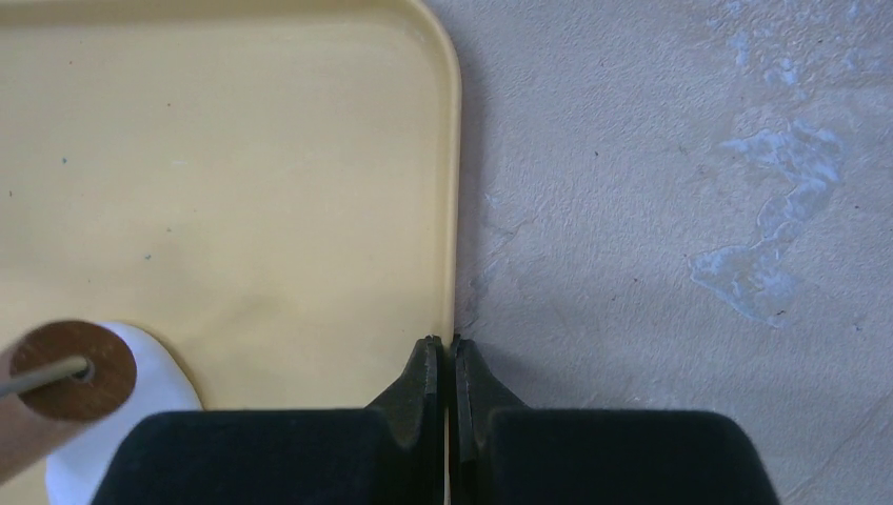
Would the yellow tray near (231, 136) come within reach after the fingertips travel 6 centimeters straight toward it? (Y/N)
N
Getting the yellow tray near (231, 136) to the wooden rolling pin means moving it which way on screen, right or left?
left
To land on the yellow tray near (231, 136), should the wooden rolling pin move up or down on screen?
up
